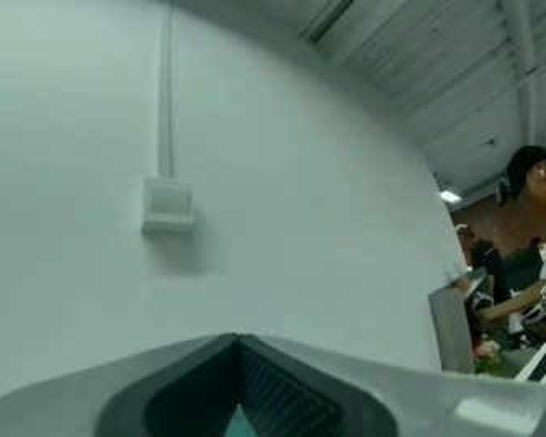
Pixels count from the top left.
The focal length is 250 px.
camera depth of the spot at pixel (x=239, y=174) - 22 in
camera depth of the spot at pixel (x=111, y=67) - 17 in
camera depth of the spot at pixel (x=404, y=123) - 79 in
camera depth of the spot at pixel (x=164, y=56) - 22 in
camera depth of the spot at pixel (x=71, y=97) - 14 in
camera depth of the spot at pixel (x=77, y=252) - 12 in
